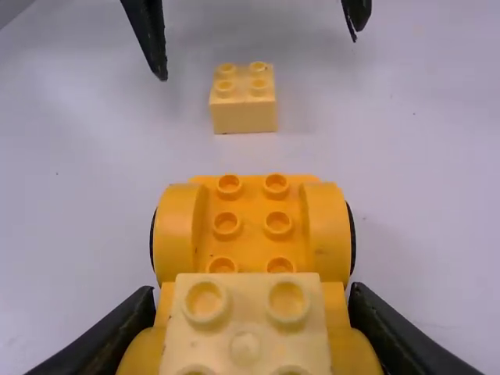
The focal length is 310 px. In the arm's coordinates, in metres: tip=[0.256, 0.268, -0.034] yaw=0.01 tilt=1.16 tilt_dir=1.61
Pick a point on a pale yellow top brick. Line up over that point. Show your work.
Pale yellow top brick: at (245, 340)
Spot straight below the gripper: (253, 303)
Gap right in the image ≈ 0.000 m
Gap up in the image ≈ -0.018 m
Image right, in the arm's axes = (cos(yaw), sin(yaw)) = (cos(0.01), sin(0.01)) = (1.000, 0.010)
Image up, in the arm's axes = (-sin(yaw), cos(yaw)) = (-0.010, 1.000)
Move = gap right × image right + gap up × image up = 0.000 × (1.000, 0.010) + (-0.018) × (-0.010, 1.000) = (0.000, -0.018) m
Target = tip + move = (0.256, 0.268) + (0.000, -0.018) = (0.256, 0.250) m
Length of the move = √(0.000² + (-0.018)²) = 0.018 m
Lined up before moving (within 0.02 m)? 0.018 < 0.02, so yes
